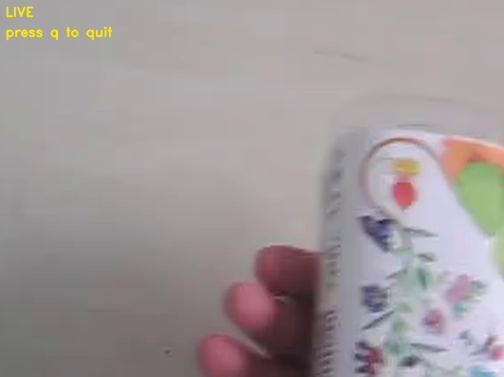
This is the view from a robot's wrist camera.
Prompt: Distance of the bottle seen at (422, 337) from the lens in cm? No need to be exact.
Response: 21 cm.

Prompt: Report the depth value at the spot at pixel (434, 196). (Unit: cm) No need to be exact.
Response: 23 cm.

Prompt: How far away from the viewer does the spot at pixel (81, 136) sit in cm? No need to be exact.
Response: 43 cm.

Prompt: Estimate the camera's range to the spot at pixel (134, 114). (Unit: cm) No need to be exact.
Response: 44 cm.

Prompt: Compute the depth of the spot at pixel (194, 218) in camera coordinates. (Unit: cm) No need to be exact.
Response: 41 cm.

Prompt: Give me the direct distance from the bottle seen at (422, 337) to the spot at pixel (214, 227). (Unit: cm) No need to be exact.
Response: 20 cm.

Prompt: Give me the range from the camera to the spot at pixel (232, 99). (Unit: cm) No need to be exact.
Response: 44 cm.

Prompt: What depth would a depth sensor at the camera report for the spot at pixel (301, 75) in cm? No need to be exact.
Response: 45 cm.

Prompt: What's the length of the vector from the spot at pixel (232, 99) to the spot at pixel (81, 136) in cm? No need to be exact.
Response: 8 cm.

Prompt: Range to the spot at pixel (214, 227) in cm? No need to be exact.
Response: 41 cm.

